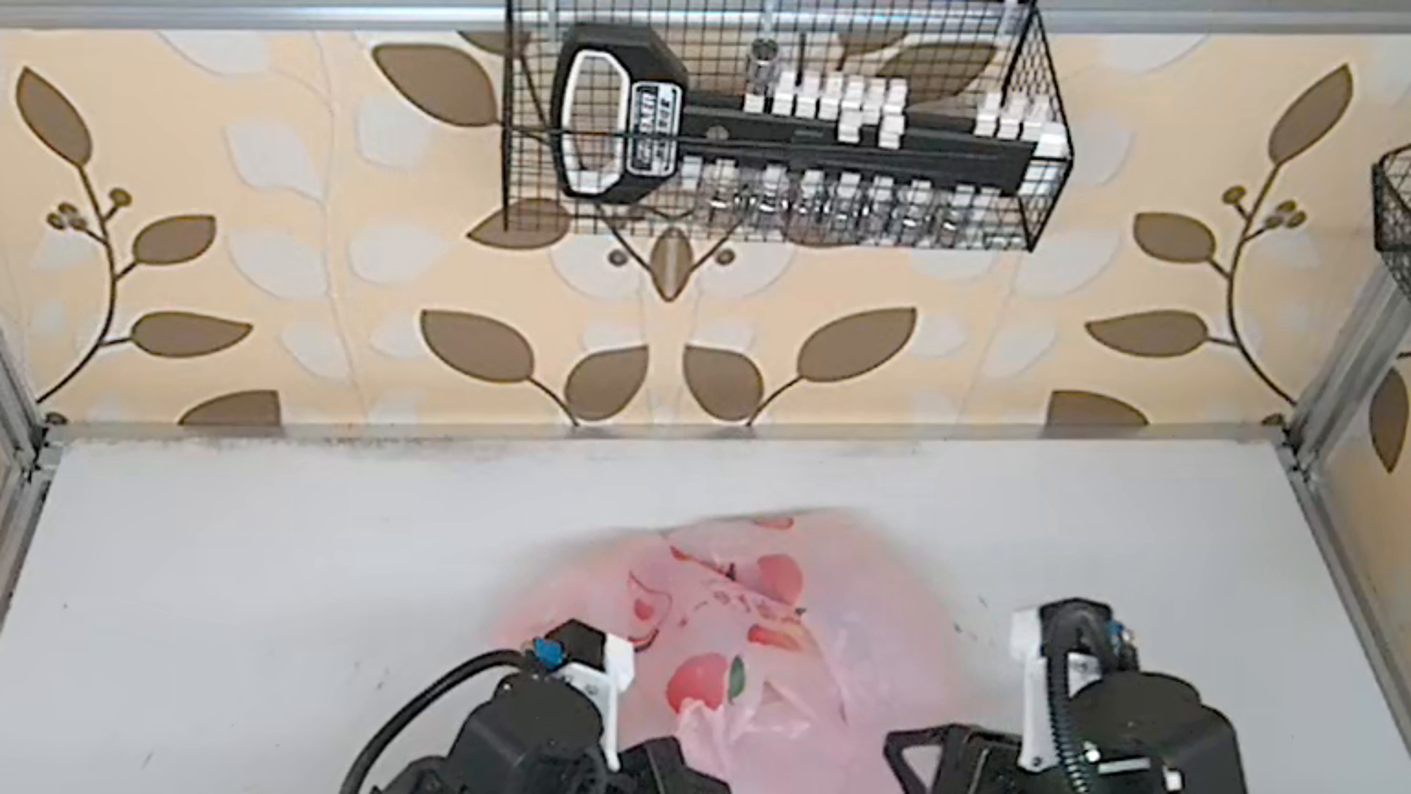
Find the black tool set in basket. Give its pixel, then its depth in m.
(629, 124), 0.860 m
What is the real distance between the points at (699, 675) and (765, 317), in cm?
38.2
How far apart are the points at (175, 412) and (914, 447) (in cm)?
68.3
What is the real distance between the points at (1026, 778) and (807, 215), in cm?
40.4
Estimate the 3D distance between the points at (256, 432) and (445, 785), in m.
0.699
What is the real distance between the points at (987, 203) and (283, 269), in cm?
57.3
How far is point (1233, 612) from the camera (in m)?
1.110
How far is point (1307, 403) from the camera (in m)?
1.229
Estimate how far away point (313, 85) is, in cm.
100.9
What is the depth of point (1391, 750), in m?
1.026
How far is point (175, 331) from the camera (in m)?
1.186
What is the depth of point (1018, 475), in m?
1.204
